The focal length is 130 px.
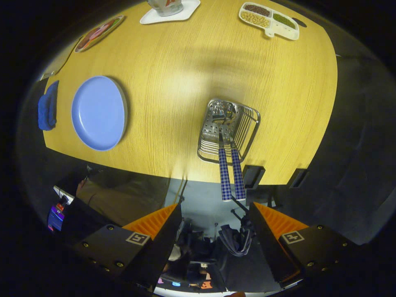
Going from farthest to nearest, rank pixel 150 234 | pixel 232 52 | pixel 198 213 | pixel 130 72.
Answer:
pixel 198 213, pixel 130 72, pixel 232 52, pixel 150 234

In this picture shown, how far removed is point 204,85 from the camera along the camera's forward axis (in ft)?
0.775

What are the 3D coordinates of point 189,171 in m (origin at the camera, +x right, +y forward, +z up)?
(-0.023, 0.344, -0.070)

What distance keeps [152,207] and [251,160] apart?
1.240 ft

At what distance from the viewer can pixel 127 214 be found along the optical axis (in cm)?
32.0

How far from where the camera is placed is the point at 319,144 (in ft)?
0.867

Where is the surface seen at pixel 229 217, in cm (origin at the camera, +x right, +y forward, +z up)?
(40.9, 157.3, -110.5)

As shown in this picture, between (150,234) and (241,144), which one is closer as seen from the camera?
(150,234)

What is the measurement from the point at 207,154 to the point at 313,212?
0.894 metres

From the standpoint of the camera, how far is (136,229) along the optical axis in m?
0.079

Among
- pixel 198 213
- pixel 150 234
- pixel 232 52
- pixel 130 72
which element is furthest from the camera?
pixel 198 213

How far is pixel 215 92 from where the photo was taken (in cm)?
24.1

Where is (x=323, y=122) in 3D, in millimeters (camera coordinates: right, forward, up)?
(331, 231, 87)

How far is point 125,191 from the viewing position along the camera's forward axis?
16.28 inches

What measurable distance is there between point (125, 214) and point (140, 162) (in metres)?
0.201

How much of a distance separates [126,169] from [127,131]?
0.136 m

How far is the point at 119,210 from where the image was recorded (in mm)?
320

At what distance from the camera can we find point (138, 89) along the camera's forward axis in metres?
0.249

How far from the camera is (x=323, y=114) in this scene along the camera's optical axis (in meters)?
0.220

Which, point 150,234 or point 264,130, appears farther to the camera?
point 264,130

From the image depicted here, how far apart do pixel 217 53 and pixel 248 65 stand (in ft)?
0.228

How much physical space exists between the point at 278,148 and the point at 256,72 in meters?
0.212
